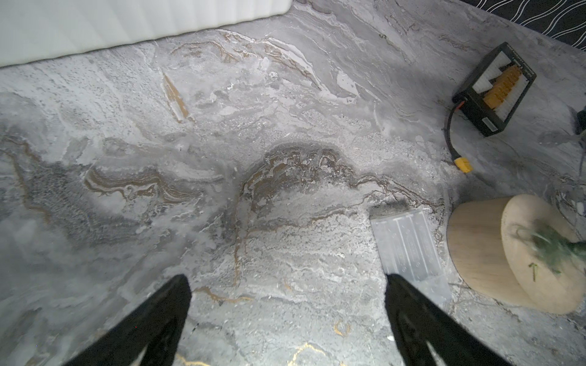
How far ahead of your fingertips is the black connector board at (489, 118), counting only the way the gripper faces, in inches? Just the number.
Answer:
7.8
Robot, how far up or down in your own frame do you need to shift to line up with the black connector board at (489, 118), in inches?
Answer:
up: 1.1
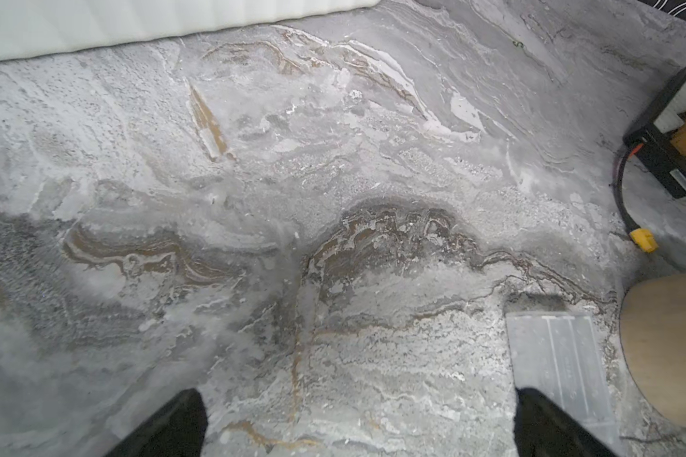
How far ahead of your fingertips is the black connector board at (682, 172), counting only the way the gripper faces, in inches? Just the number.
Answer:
7.8
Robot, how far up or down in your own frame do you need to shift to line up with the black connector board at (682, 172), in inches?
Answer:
up: 0.2
